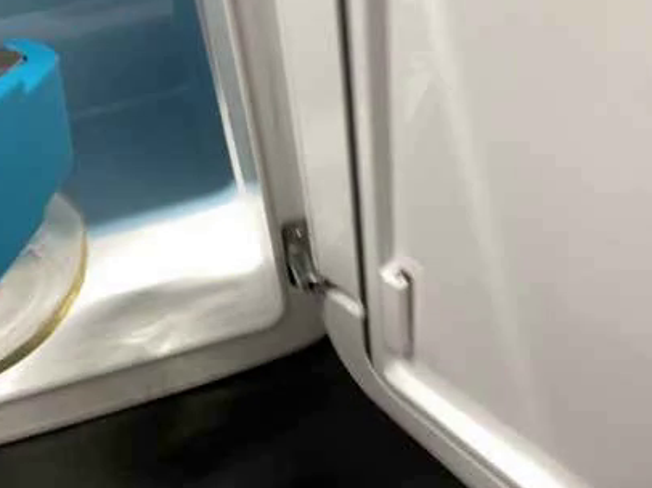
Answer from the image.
Q1. The spot at 336,148 or the spot at 203,349, which one's closer?
A1. the spot at 336,148

Q2. What distance is the spot at 387,193 from the camera at?
A2. 206 mm

Q3. Taking depth into account, what's the distance between the spot at 558,326 and the spot at 203,349?
A3. 151 mm

Q4. Depth of the spot at 262,459 from the viewer?
A4. 280 mm

Q5. Which is the far one, the spot at 647,222 or the spot at 558,326?
A5. the spot at 558,326

